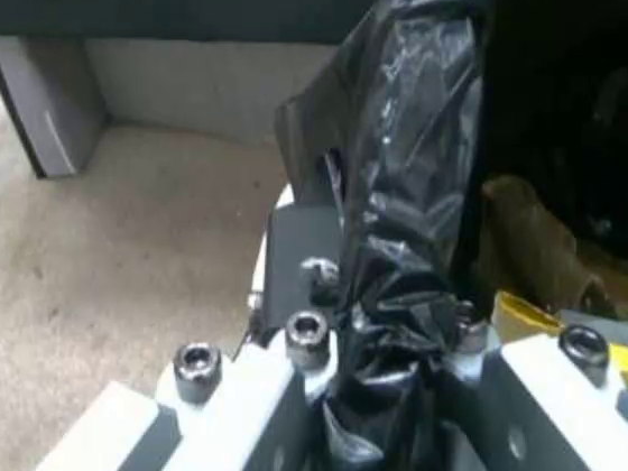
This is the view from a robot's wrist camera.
Q1. the depth at point <110, 11>, in cm? Answer in JSON.
A1. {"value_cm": 51.1}

Q2. Out of point <266, 28> and point <299, 58>, which one is the farther away? Answer in JSON.
A2. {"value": "point <299, 58>"}

Q3. Range to point <110, 367>, in cm? Answer in JSON.
A3. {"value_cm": 53.2}

Q4. From the camera, how far is point <77, 74>, in cm? Answer in JSON.
A4. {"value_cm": 71.4}

Q5. depth from camera for point <35, 62>
(in cm) Answer in JSON.
A5. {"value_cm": 63.8}

